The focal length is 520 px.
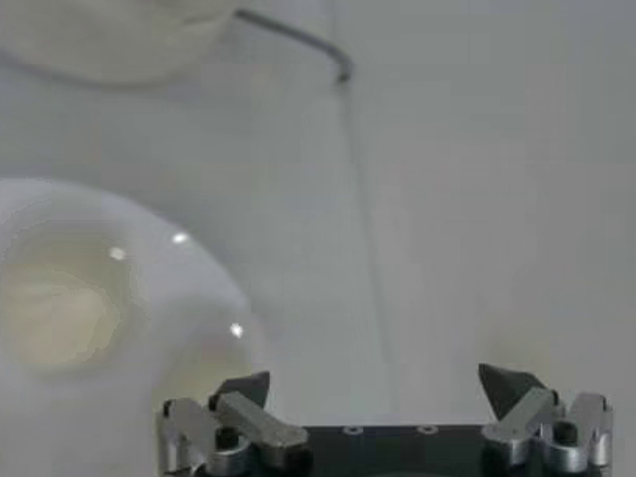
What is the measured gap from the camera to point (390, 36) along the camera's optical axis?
24.31 inches

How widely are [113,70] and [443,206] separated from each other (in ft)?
1.062

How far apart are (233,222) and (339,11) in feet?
1.208

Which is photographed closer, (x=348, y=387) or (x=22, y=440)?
(x=22, y=440)

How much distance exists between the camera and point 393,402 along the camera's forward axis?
534 millimetres

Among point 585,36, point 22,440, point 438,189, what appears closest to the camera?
point 22,440

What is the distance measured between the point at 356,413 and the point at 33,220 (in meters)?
0.323

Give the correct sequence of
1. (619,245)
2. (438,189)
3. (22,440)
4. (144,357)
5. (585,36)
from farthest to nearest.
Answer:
(438,189) → (585,36) → (619,245) → (144,357) → (22,440)

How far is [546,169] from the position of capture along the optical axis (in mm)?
455

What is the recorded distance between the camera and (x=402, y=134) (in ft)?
1.889

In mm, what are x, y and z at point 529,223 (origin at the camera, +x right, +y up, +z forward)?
(195, 14, 459)

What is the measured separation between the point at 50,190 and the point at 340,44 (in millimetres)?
441

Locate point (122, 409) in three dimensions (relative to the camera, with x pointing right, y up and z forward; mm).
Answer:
(-128, -113, 343)

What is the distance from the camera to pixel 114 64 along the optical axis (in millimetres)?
369

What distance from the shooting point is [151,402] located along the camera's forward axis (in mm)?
357

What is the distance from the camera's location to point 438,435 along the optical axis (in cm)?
15.4

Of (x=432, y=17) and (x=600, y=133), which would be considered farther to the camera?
(x=432, y=17)

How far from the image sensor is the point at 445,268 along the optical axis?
516 mm

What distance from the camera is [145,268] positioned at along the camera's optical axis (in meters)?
0.378

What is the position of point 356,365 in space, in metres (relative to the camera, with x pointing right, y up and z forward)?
(0.039, -0.128, 0.511)

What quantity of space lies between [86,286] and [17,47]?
0.156 meters

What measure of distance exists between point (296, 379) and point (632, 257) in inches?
11.78

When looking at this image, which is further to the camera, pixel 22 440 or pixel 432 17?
pixel 432 17
